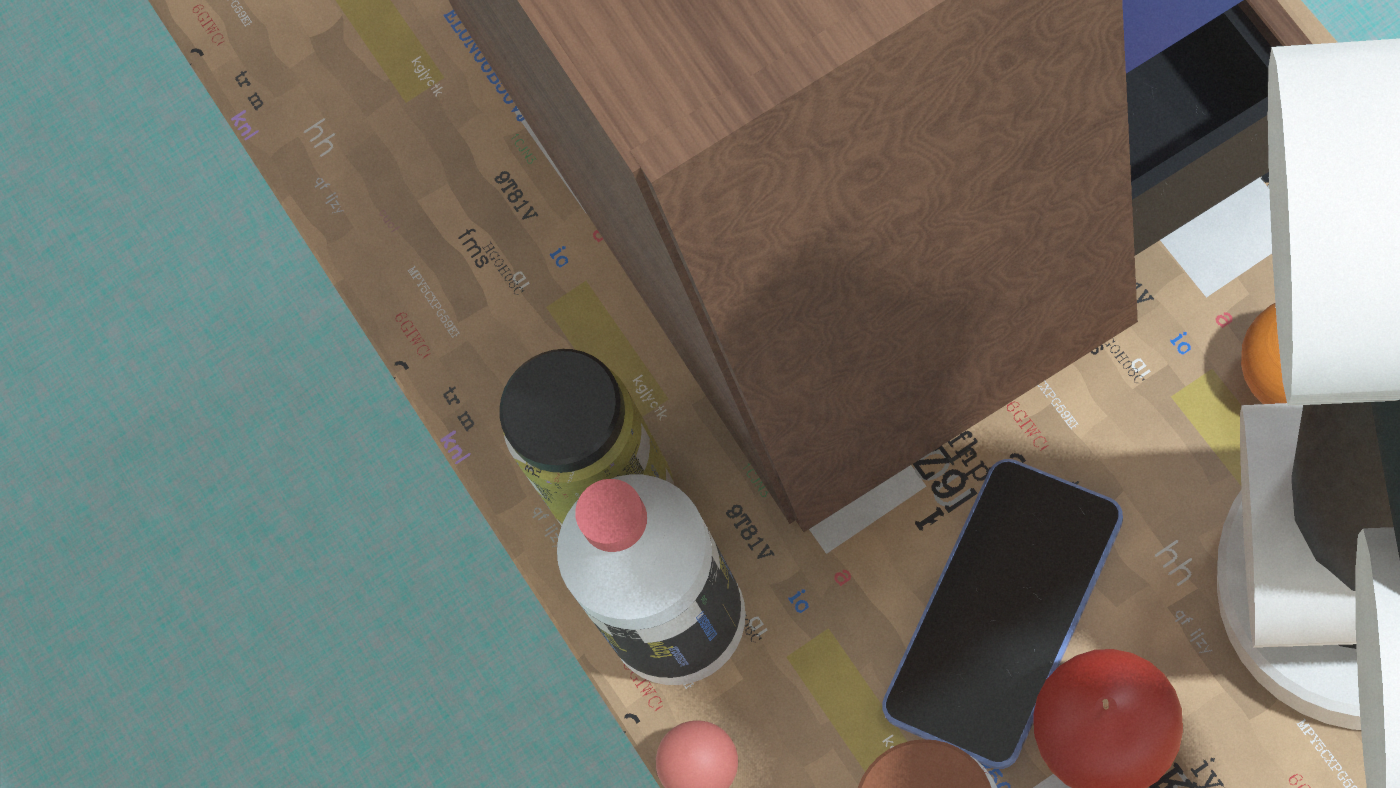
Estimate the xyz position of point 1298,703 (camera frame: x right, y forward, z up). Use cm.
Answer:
(28.1, 129.6, -14.5)

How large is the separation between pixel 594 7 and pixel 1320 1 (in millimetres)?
1514

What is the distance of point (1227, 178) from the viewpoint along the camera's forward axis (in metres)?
1.372

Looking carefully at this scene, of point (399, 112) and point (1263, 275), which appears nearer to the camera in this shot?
point (1263, 275)

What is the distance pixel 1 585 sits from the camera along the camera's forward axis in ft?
7.949

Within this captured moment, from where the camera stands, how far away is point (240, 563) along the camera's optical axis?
239.3cm

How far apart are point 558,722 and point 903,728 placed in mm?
988

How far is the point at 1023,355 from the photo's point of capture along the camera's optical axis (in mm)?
1346

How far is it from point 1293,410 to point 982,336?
153 millimetres

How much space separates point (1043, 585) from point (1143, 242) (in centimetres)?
18.1

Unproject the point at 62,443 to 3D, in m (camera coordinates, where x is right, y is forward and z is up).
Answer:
(-0.568, 2.461, -0.044)

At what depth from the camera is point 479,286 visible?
1.463 metres

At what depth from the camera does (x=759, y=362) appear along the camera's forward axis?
1180 mm

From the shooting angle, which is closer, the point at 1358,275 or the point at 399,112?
the point at 1358,275

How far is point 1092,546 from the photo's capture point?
1.350 meters

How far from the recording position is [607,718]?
2290mm

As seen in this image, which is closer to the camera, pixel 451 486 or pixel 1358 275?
pixel 1358 275

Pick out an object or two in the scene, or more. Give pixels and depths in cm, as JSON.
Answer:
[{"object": "jar", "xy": [574, 427], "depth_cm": 127.7}, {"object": "phone", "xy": [1003, 612], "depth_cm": 134.6}]
